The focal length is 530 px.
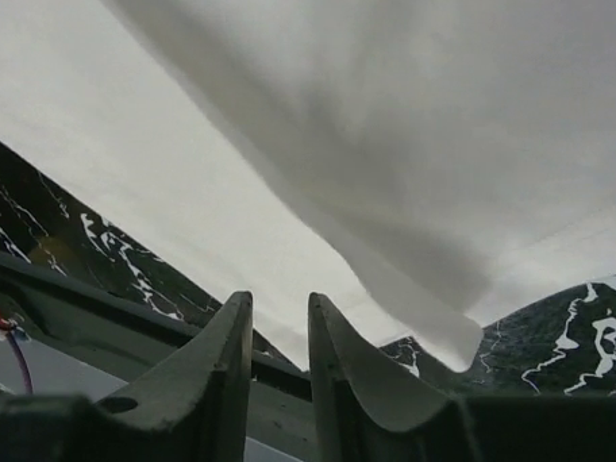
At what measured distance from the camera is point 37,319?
0.448 m

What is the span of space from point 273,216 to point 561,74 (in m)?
0.111

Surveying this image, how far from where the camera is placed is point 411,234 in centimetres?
17.4

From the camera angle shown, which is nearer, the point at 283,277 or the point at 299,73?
the point at 299,73

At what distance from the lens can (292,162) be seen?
17.3cm

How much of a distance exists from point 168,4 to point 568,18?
0.332ft

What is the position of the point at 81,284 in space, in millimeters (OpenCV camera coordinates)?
(-154, 36, 353)

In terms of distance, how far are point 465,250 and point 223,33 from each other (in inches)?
3.87

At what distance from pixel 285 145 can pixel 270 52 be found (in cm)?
3.2

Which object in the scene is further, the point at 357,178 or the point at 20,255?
the point at 20,255

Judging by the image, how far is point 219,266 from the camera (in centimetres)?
24.8

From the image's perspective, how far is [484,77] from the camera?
12.7 centimetres

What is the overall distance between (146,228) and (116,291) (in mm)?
108

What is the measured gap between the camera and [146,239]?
25.1 centimetres

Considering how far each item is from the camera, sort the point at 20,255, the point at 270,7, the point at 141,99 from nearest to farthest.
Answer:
the point at 270,7
the point at 141,99
the point at 20,255

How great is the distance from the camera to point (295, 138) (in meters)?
0.164

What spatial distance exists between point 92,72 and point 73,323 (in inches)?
11.55

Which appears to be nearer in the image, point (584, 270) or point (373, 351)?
point (373, 351)

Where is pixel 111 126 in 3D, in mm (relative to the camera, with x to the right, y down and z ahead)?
(-75, -40, 198)

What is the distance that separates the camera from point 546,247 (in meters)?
0.156

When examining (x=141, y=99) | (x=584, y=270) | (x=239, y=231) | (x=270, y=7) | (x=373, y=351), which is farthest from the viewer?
(x=239, y=231)

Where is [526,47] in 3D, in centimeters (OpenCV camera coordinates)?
(4.8, -4.0, 11.8)

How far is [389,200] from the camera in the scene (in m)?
0.167
